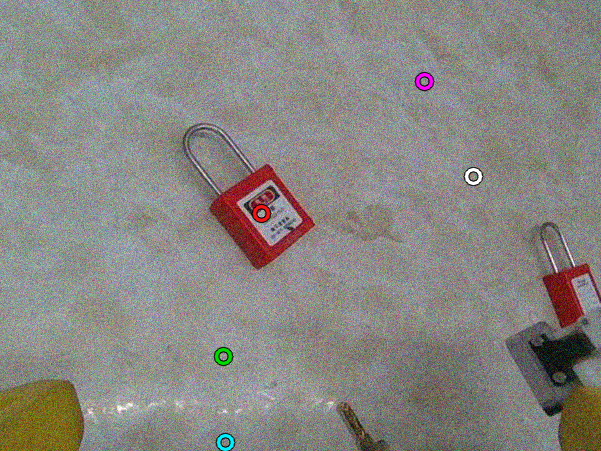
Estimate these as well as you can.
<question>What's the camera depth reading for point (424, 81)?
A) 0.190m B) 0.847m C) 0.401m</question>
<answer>C) 0.401m</answer>
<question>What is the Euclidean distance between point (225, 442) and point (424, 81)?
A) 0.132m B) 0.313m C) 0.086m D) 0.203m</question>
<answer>B) 0.313m</answer>
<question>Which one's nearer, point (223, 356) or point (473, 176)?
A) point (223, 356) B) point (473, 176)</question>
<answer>A) point (223, 356)</answer>
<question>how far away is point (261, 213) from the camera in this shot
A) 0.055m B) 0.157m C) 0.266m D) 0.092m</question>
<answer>C) 0.266m</answer>
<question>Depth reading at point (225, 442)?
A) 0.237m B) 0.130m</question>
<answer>A) 0.237m</answer>
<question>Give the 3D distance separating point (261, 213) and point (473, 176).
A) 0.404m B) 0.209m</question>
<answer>B) 0.209m</answer>
